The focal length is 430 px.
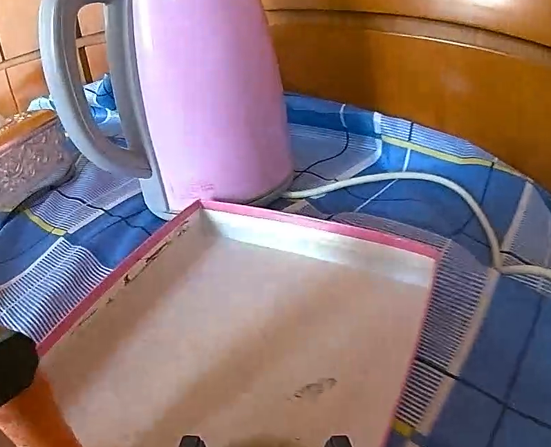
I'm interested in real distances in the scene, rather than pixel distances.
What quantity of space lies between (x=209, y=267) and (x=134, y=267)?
0.174 feet

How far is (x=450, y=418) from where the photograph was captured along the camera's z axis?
0.186m

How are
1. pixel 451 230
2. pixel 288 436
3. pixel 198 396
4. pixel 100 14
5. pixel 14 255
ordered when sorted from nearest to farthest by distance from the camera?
1. pixel 288 436
2. pixel 198 396
3. pixel 451 230
4. pixel 14 255
5. pixel 100 14

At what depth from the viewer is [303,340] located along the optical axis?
0.231 m

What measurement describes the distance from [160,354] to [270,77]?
0.736 feet

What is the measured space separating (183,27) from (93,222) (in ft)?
0.655

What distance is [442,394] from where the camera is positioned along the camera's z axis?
7.83 inches

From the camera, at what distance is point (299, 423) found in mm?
186

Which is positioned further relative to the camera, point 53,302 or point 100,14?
point 100,14

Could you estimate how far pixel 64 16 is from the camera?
233 mm

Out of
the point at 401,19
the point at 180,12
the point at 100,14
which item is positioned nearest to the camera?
the point at 180,12

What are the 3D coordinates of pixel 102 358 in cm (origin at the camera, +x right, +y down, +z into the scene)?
(-10.2, 7.5, 22.4)

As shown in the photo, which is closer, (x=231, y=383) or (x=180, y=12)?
(x=231, y=383)

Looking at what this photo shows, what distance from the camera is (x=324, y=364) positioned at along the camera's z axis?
21.6 cm

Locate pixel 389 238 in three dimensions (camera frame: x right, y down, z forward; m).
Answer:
(0.072, 0.008, 0.265)

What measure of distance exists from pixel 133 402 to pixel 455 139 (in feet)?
1.240

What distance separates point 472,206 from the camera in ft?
1.157

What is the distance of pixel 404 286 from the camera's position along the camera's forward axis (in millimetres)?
260

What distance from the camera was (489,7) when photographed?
328mm

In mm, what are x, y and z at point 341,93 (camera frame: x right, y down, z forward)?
(74, -150, 463)

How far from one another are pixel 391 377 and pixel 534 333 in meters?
0.103

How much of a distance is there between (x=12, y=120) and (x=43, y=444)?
447 millimetres

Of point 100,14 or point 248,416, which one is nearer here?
point 248,416
